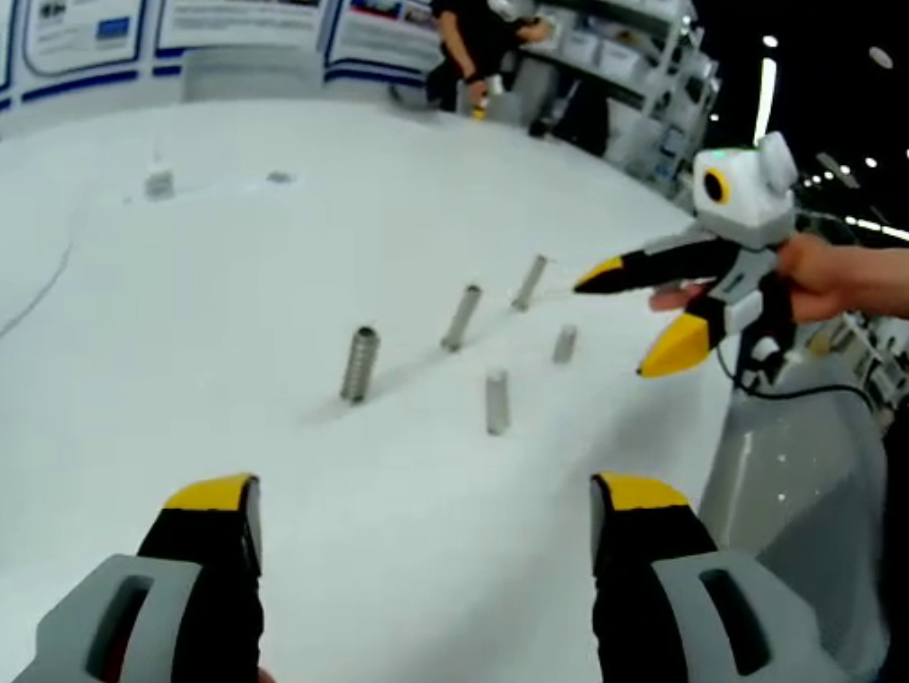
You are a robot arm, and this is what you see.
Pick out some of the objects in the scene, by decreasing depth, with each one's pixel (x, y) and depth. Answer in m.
- white storage box: [582, 49]; 2.053 m
- white storage box: [617, 62]; 1.910 m
- grey chair: [238, 70]; 0.797 m
- metal spring: [453, 338]; 0.296 m
- metal spring: [496, 387]; 0.277 m
- metal spring: [363, 353]; 0.211 m

